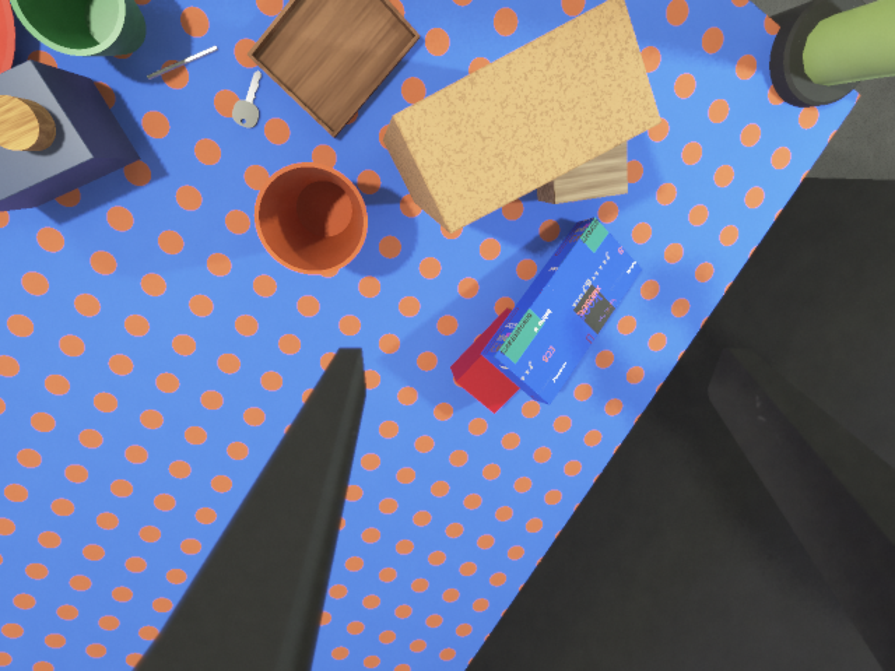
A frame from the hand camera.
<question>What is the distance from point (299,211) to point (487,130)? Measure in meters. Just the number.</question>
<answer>0.258</answer>
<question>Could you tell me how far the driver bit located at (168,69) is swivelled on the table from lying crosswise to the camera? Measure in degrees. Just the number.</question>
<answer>22</answer>
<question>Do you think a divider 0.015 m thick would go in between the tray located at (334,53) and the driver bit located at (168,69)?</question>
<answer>Yes.</answer>
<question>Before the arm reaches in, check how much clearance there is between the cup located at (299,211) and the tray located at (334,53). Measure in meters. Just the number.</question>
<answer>0.031</answer>
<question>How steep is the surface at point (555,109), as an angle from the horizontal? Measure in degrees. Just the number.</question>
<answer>0</answer>
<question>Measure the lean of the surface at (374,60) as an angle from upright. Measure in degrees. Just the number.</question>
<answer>90</answer>
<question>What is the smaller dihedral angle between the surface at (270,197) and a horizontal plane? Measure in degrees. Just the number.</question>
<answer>83</answer>
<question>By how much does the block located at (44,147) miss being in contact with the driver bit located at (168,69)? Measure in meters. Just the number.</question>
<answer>0.040</answer>
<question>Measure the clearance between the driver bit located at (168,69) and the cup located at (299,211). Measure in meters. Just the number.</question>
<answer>0.116</answer>
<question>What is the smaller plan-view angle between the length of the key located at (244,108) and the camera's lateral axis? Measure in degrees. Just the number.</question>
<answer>66</answer>
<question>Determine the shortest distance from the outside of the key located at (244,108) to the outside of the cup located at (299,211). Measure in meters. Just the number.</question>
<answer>0.058</answer>
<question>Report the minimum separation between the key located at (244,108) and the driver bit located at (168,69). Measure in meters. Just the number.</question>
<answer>0.030</answer>
